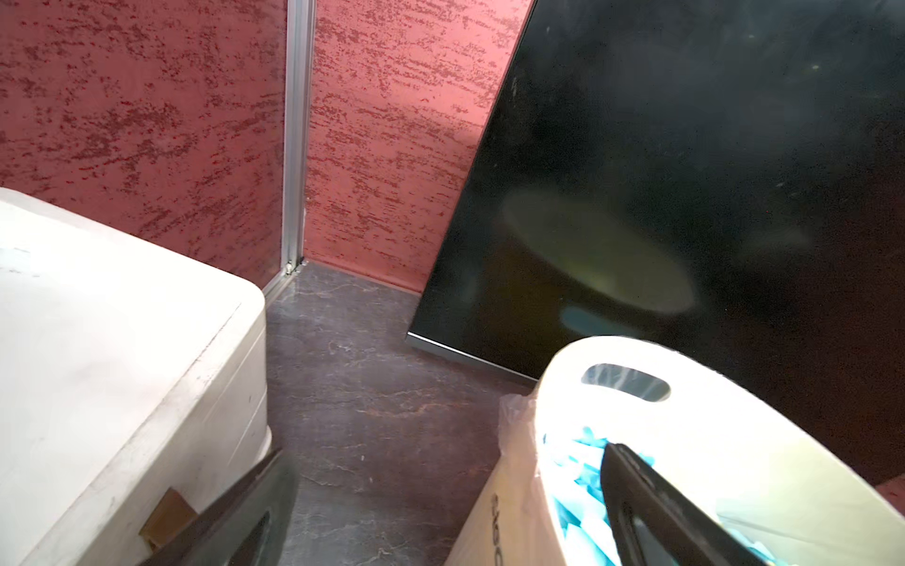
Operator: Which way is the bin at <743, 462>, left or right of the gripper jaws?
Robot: right
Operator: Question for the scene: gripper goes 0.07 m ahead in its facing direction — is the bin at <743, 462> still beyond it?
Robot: Yep
